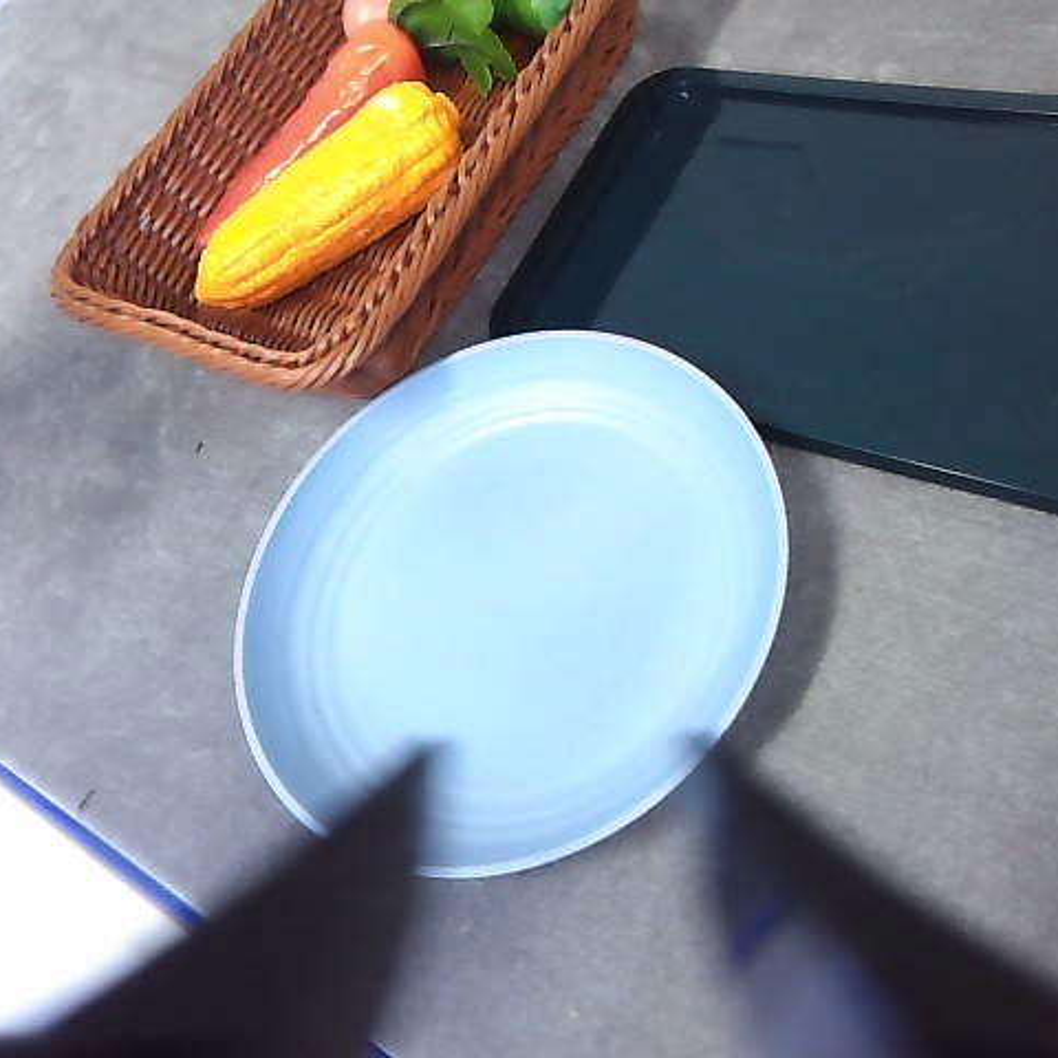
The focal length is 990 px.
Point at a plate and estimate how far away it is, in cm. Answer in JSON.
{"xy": [523, 567], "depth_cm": 35.7}
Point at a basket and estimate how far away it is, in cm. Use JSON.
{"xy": [351, 331], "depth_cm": 36.1}
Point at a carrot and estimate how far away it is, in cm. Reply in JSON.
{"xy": [380, 56], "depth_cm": 46.6}
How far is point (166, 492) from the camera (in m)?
0.445
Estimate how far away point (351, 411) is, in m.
0.429
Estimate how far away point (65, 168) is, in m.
0.618
